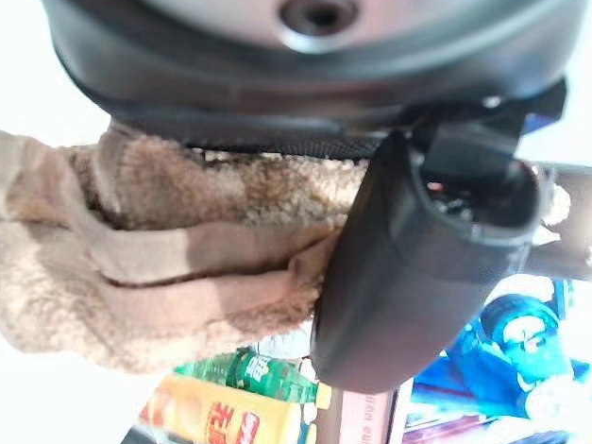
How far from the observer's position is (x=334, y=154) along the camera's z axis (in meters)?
0.081

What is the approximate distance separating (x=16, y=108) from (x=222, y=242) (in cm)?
26.5

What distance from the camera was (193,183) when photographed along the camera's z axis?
0.080 m

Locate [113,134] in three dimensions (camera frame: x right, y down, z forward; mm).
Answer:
(-46, -22, 76)

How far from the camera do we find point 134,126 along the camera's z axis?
7.0 cm

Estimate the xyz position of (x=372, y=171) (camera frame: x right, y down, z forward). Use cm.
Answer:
(1.8, -1.2, 6.7)

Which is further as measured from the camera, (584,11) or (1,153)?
(1,153)

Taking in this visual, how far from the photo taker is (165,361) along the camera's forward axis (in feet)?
0.275

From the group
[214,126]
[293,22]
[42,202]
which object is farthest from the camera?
[42,202]

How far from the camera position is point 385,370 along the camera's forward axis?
0.073 metres

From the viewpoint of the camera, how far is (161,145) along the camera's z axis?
0.076 meters

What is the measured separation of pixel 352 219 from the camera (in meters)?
0.068

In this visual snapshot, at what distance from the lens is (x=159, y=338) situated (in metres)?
0.081

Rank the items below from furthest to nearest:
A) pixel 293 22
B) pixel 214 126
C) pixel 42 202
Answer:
1. pixel 42 202
2. pixel 214 126
3. pixel 293 22

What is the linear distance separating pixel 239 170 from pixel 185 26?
1.43 inches

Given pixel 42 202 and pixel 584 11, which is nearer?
pixel 584 11

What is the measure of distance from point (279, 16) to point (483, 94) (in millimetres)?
41

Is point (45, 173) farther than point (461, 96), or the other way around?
point (45, 173)

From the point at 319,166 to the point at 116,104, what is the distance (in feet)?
0.163

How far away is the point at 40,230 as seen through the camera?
0.089 metres

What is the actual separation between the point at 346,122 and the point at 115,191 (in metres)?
0.065

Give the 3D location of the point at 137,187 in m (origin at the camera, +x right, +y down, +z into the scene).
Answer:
(-0.043, -0.009, 0.081)
